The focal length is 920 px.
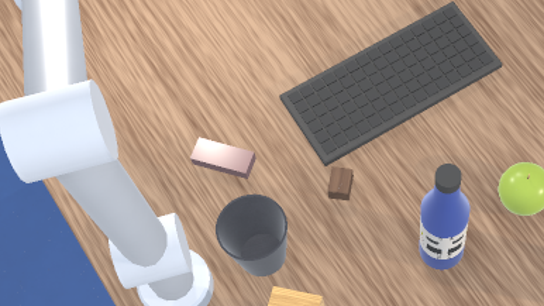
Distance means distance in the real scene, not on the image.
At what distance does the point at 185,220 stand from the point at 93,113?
507mm

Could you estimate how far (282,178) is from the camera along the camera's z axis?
1.306m

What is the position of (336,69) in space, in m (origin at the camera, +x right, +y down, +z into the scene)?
(0.093, -0.121, 1.355)

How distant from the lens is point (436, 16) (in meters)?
1.374

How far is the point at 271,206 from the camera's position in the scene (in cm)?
119.6

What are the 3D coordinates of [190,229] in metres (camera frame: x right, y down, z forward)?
(-0.111, 0.105, 1.290)

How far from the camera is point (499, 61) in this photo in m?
1.329

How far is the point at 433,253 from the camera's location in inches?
45.92

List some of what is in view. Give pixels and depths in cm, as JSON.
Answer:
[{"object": "keyboard", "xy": [389, 82], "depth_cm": 133.4}, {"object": "block", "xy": [340, 184], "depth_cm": 126.2}]

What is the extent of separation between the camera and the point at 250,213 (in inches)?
48.17

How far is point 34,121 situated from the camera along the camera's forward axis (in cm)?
80.8

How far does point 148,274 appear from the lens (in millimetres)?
1099
